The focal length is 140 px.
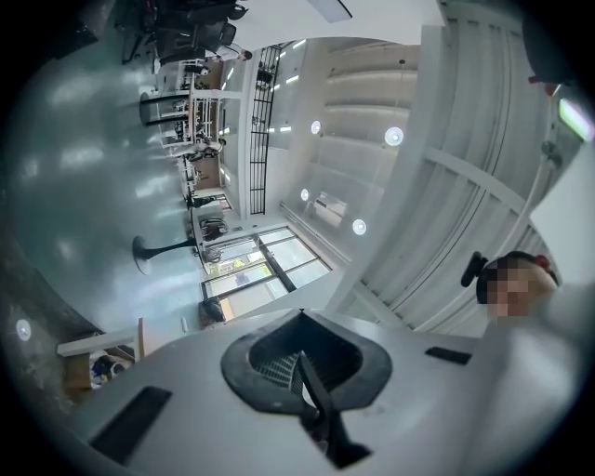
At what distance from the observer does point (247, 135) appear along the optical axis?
14.984 feet

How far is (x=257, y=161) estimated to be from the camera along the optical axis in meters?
5.47

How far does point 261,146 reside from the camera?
5225 mm

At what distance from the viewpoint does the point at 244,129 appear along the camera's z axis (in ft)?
14.36

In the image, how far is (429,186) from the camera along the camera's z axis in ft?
3.57
